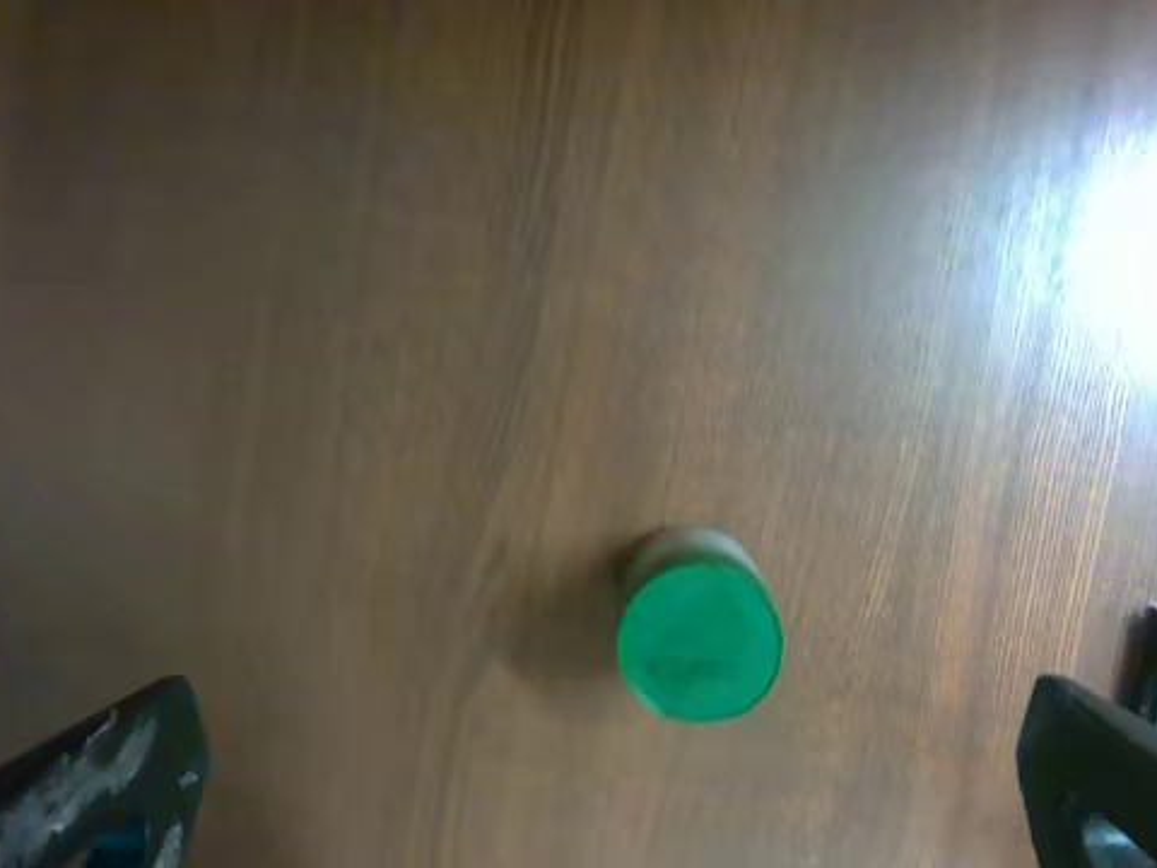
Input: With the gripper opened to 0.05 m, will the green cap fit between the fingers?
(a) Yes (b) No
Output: b
